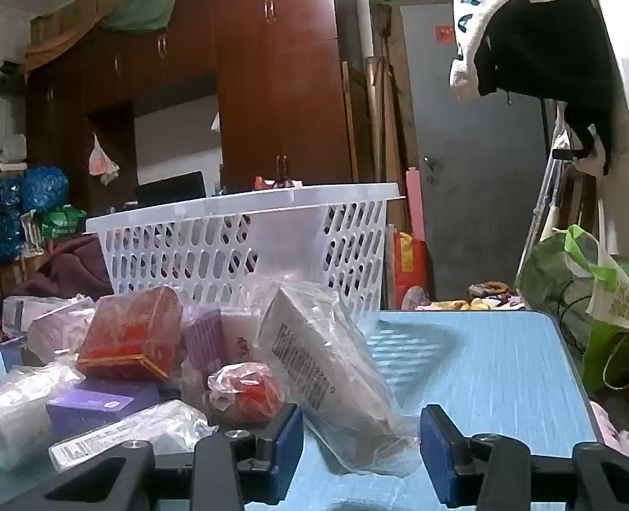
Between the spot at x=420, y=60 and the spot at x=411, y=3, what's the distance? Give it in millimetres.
484mm
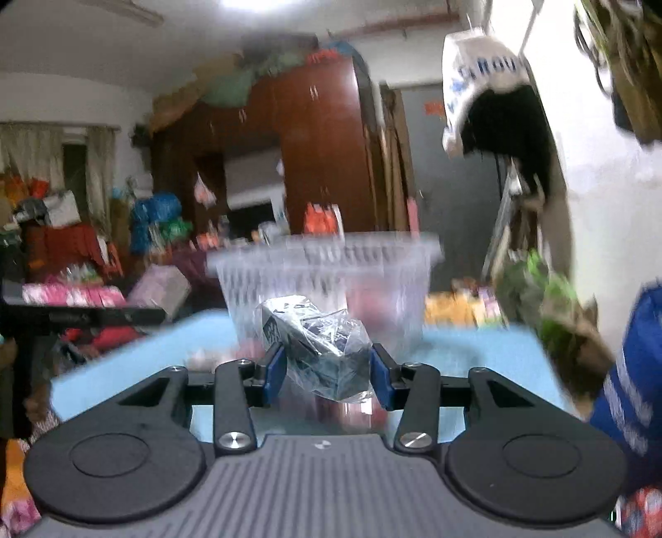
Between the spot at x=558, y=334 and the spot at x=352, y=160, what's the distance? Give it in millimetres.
2066mm
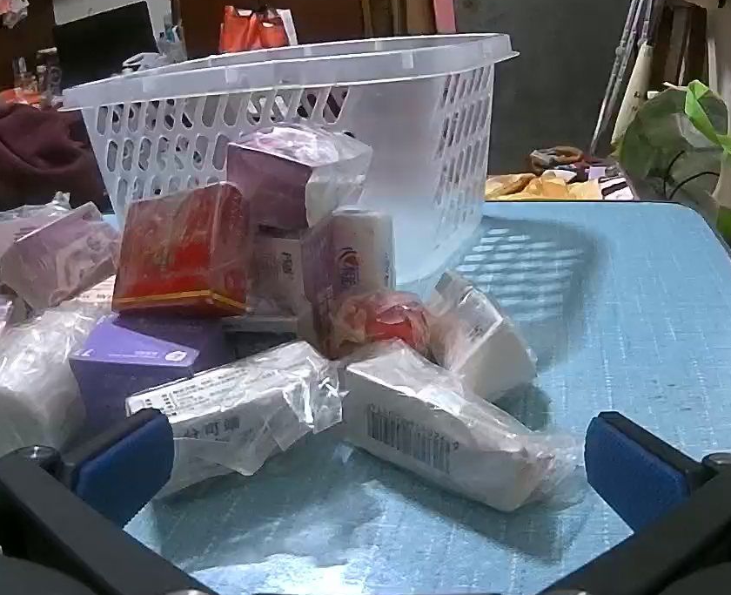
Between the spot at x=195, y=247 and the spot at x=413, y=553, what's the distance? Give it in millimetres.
133mm
